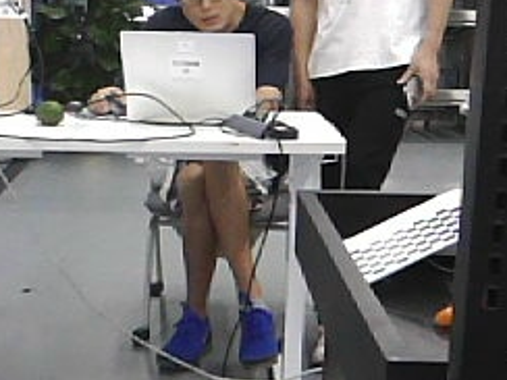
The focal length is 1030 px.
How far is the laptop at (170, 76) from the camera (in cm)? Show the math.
True size ~ 31.8 cm
Opposite edges: (123, 76), (254, 76)
Size in pixels = 254 - 123 = 131 px
Distance = focal length * true size / size in pixels = 1030 * 31.8 / 131 = 250.0 cm
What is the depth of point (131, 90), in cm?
250.8
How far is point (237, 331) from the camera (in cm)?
324.6
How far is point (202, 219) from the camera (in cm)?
289.3
